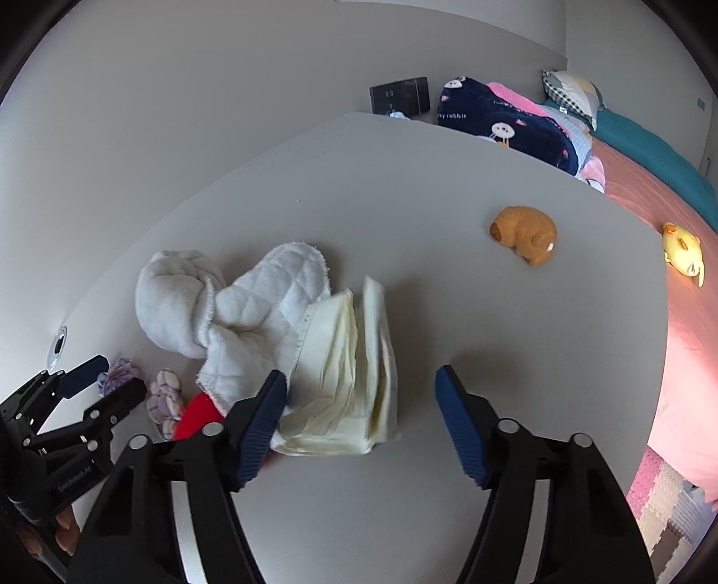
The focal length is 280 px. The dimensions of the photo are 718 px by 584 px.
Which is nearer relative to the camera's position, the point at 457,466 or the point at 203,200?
the point at 457,466

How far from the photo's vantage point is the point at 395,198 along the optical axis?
0.215 m

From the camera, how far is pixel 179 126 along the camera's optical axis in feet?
0.756

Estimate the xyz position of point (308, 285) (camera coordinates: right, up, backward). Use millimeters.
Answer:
(-29, 11, -152)

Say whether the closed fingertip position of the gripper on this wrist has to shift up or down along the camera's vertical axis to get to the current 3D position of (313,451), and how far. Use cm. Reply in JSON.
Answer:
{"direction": "down", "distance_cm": 2.5}

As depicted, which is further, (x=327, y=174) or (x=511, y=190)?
(x=327, y=174)

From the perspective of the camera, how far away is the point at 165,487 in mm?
54

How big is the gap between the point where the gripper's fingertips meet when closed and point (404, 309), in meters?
0.047

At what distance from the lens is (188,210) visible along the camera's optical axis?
0.897 feet

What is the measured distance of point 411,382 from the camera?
129mm

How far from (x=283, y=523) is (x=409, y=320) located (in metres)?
0.124

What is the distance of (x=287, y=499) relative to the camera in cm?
10.1

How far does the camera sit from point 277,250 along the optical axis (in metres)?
0.168

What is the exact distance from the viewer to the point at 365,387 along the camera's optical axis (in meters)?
0.109

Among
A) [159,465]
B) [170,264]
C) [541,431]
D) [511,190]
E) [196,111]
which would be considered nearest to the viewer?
[159,465]

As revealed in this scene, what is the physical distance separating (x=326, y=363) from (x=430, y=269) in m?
0.092

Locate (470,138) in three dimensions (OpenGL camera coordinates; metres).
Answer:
(0.138, 0.208, -0.281)

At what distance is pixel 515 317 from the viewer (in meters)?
0.139

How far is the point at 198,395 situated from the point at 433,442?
0.114 meters

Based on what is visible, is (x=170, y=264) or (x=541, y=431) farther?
(x=170, y=264)

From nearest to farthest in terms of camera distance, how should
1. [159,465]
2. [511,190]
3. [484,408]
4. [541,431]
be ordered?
[159,465] → [484,408] → [541,431] → [511,190]

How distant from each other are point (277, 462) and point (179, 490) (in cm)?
6.9

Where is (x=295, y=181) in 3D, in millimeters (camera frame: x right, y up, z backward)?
(-67, 126, -259)

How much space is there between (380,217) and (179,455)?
19.4cm

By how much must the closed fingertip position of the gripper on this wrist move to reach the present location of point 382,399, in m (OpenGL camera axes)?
(0.008, -0.003, 0.020)

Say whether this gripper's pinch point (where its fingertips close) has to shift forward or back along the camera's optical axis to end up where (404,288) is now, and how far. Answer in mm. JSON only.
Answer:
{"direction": "forward", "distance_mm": 32}

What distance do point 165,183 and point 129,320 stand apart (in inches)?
7.41
